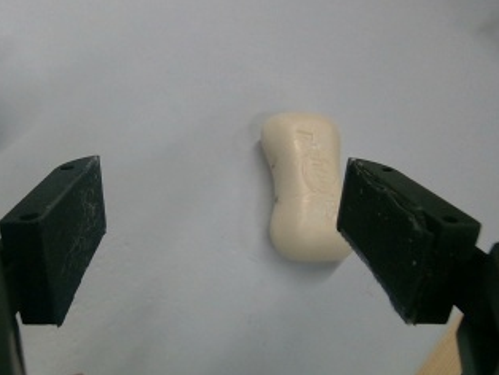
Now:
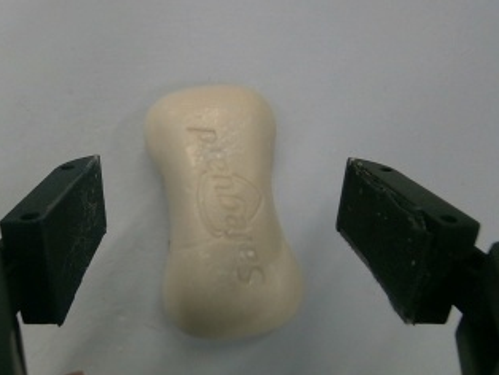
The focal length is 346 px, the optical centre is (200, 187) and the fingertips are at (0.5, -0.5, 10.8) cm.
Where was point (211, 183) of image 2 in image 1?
[310, 162]
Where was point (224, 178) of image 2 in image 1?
[318, 160]
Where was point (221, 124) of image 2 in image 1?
[315, 131]
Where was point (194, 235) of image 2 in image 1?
[300, 189]
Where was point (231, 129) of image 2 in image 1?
[321, 134]
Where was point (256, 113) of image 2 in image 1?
[332, 129]
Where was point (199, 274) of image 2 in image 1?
[303, 211]
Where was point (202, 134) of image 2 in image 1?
[304, 134]
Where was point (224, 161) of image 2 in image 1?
[318, 151]
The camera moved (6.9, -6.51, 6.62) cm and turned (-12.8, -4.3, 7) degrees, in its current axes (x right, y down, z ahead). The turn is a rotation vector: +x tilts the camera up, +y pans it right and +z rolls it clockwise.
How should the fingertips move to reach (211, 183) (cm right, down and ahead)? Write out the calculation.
In image 1: (310, 162)
Lens distortion: small
With the camera's turn undone = (310, 162) rotated by (12.8, 4.3, -7) degrees = (336, 64)
Shift in x = 336 − 211 = 125 px
Pixels from centre = 336 − 200 = 136 px
Depth = (focal length × move right − pixels from centre × move ahead) / shift = (346 × 6.9 − 136 × 6.62) / 125 = (2387.4 − 900.32) / 125 = 1487.08 / 125 = 11.9 cm
Right of the camera = (x − centre x) × depth / focal length = (211 − 200) × 11.9 / 346 = 0.4 cm
Down from the camera = (y − centre y) × depth / focal length = (183 − 187) × 11.9 / 346 = -0.1 cm
From the fingertips = (right, down, depth) − fingertips = (0.4, -0.1, 11.9) − (0.5, -0.5, 10.8) = (-0.1, 0.4, 1.1) cm
Between the fingers? maybe
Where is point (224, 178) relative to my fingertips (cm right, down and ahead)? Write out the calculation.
In image 1: (318, 160)
Lens distortion: small
With the camera's turn undone = (318, 160) rotated by (12.8, 4.3, -7) degrees = (345, 60)
Shift in x = 345 − 224 = 121 px
Pixels from centre = 345 − 200 = 145 px
Depth = (focal length × move right − pixels from centre × move ahead) / shift = (346 × 6.9 − 145 × 6.62) / 121 = (2387.4 − 959.9) / 121 = 1427.5 / 121 = 11.8 cm
Right of the camera = (x − centre x) × depth / focal length = (224 − 200) × 11.8 / 346 = 0.8 cm
Down from the camera = (y − centre y) × depth / focal length = (178 − 187) × 11.8 / 346 = -0.3 cm
From the fingertips = (right, down, depth) − fingertips = (0.8, -0.3, 11.8) − (0.5, -0.5, 10.8) = (0.3, 0.2, 1.0) cm
Between the fingers? maybe
